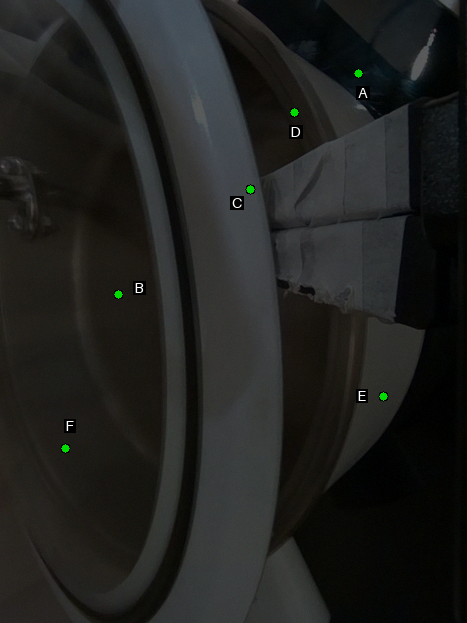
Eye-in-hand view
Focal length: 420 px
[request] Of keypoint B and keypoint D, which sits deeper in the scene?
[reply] keypoint B
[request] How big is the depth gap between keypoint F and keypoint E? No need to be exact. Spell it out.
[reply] nine centimetres
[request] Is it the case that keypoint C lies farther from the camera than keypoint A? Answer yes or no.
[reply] no
